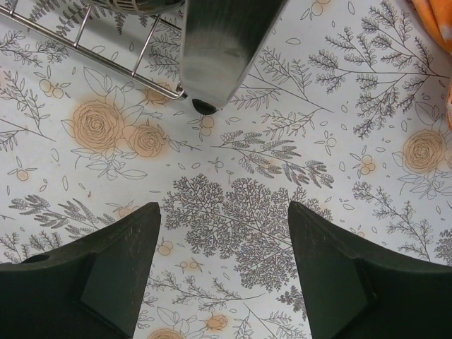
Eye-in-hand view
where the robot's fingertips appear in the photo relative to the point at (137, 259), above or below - above
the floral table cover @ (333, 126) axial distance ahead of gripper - 9.9 centimetres
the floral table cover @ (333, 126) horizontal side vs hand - right
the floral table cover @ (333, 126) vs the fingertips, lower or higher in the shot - higher
